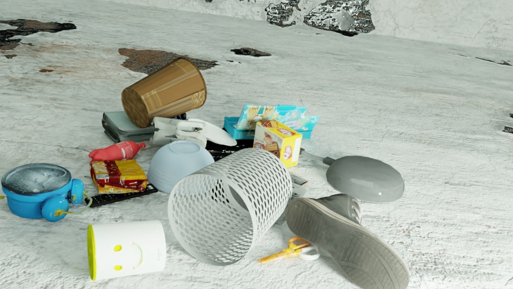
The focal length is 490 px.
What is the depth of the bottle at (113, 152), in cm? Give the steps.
Opposite edges: (89, 153), (145, 147)
Actual size parallel to the image plane ≈ 12.3 cm
Size in pixels = sqrt((145 - 89)^2 + (153 - 147)^2) = 56 px
Distance = focal length * actual size / size in pixels = 490 * 12.3 / 56 = 107.6 cm
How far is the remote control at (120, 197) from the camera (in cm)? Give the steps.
Opposite edges: (90, 205), (158, 189)
Actual size parallel to the image plane ≈ 13.5 cm
Size in pixels = sqrt((158 - 90)^2 + (205 - 189)^2) = 70 px
Distance = focal length * actual size / size in pixels = 490 * 13.5 / 70 = 94.5 cm
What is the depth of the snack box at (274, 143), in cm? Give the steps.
Opposite edges: (255, 128), (299, 154)
Actual size parallel to the image plane ≈ 12.2 cm
Size in pixels = sqrt((299 - 255)^2 + (154 - 128)^2) = 51 px
Distance = focal length * actual size / size in pixels = 490 * 12.2 / 51 = 117.2 cm
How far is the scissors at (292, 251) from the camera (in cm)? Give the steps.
Opposite edges: (258, 259), (320, 256)
Actual size parallel to the image plane ≈ 10.5 cm
Size in pixels = sqrt((320 - 258)^2 + (259 - 256)^2) = 62 px
Distance = focal length * actual size / size in pixels = 490 * 10.5 / 62 = 83.0 cm
